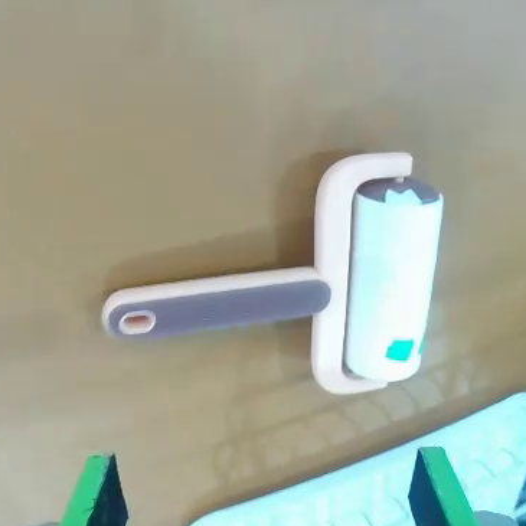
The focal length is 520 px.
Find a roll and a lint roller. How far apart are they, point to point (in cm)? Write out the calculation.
Roll: at (397, 211), depth ≈ 24.2 cm
Lint roller: at (365, 293), depth ≈ 26.9 cm
Offset across the image ≈ 4.0 cm
Depth offset = 26.9 - 24.2 = 2.7 cm
Distance = √(offset across the image² + depth offset²) = √(4.0² + 2.7²) = 4.8 cm
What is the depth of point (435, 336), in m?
0.34
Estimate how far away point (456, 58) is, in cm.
24.8
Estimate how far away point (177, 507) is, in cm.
34.1
